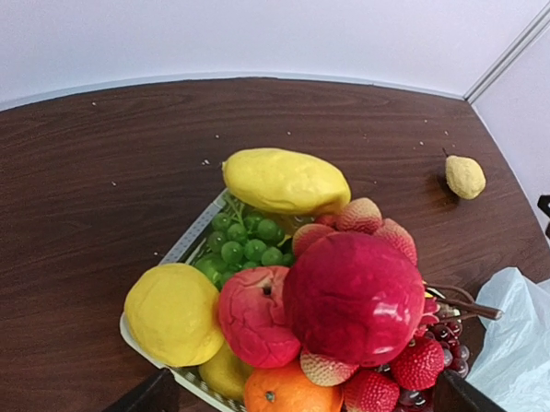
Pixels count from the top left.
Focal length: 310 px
1. Find the left/right offset of the smooth yellow fruit at x=170, y=306 relative to the tips of the gripper. Answer in inches. Leave out the unit. Positive means right.
-3.5
2. How far away along the pointing direction is the smooth yellow fruit at x=170, y=306 from the gripper fingertips in inches? Leave out the unit.
3.4
